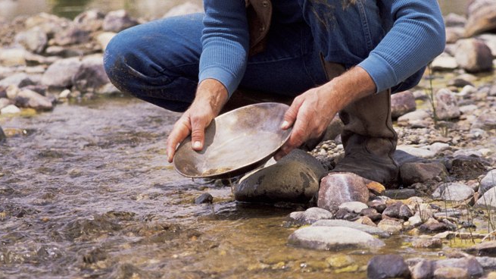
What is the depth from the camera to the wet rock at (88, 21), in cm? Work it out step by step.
Opposite edges: (73, 20), (103, 20)
True span across the view ≈ 34.0 cm
Span in the image = 103 - 73 = 30 px
Focal length ≈ 770 px
Depth = focal length × true span / span in the image = 770 × 34.0 / 30 = 872.7 cm
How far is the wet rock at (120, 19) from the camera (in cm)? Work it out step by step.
Opposite edges: (102, 29), (131, 17)
True span across the view ≈ 35.0 cm
Span in the image = √((131 - 102)² + (29 - 17)²) = 31 px
Depth = focal length × true span / span in the image = 770 × 35.0 / 31 = 869.4 cm
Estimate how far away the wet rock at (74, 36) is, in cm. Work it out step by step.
Opposite edges: (52, 39), (90, 33)
True span across the view ≈ 41.0 cm
Span in the image = √((90 - 52)² + (39 - 33)²) = 38 px
Depth = focal length × true span / span in the image = 770 × 41.0 / 38 = 830.8 cm
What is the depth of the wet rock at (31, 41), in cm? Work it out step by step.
Opposite edges: (14, 39), (48, 39)
True span across the view ≈ 35.9 cm
Span in the image = 48 - 14 = 34 px
Depth = focal length × true span / span in the image = 770 × 35.9 / 34 = 813.0 cm
